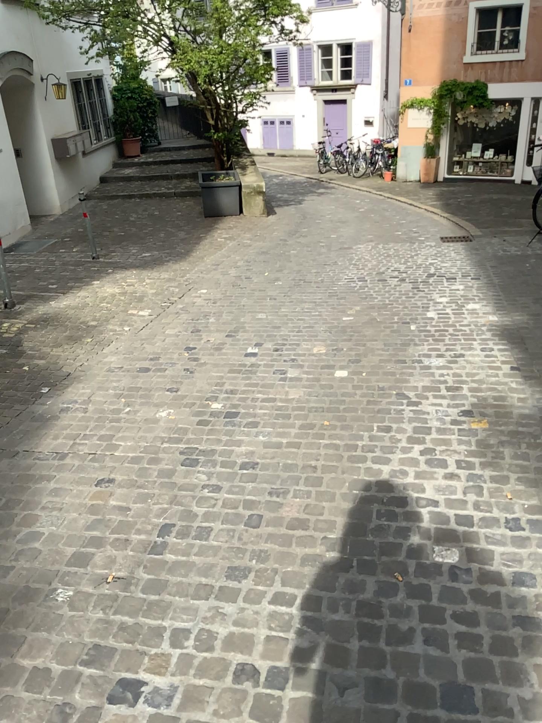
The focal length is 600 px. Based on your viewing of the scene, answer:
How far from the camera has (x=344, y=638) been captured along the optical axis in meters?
1.86

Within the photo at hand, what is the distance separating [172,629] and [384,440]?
1.44 m

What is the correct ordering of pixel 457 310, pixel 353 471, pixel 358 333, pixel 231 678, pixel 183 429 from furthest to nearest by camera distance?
pixel 457 310 > pixel 358 333 > pixel 183 429 > pixel 353 471 > pixel 231 678

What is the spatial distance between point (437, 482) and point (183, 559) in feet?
3.72

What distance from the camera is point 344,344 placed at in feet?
14.1

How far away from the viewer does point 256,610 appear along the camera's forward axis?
1999 mm

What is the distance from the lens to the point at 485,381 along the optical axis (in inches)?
140

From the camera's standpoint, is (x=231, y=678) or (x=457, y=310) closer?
(x=231, y=678)

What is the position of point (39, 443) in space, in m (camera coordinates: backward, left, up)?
(-3.18, 1.22, -0.48)

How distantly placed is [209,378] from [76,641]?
209 cm

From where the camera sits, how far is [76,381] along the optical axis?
12.9ft

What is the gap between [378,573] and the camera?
2117 millimetres

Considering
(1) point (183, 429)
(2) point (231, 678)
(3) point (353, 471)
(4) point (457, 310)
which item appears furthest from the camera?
(4) point (457, 310)

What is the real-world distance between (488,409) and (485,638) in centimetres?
158

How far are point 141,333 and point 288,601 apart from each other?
308 centimetres

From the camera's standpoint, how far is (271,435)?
312 cm

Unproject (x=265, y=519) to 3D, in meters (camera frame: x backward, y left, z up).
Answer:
(-2.45, 0.02, -0.68)

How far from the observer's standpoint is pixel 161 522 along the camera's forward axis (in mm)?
2477

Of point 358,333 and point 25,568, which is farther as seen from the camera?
point 358,333

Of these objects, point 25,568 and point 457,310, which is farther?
point 457,310

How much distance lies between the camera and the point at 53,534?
2453 mm

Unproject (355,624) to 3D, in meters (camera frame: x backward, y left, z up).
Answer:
(-1.91, -0.27, -0.86)

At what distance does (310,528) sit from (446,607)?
1.98 feet
